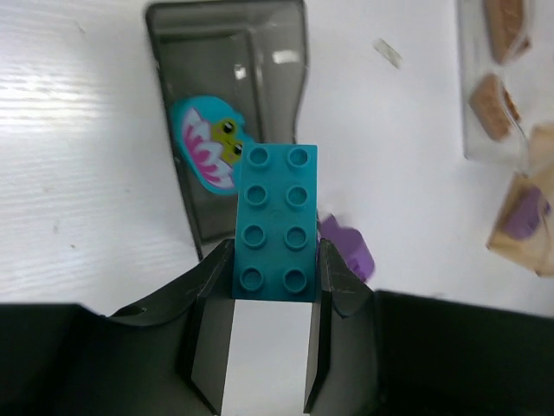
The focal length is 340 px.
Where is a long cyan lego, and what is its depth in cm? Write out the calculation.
Location: (277, 217)
Opposite edges: (273, 300), (277, 144)
Span in pixels = sqrt((277 - 273)^2 + (300 - 144)^2) = 156 px
Real span: about 6.1 cm
Distance from the camera = focal length * real span / span in pixels = 340 * 6.1 / 156 = 13.3 cm
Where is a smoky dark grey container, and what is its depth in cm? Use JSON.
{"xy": [286, 52], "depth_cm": 19.9}
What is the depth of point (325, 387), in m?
0.084
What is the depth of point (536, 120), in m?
0.379
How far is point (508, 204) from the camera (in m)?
0.403
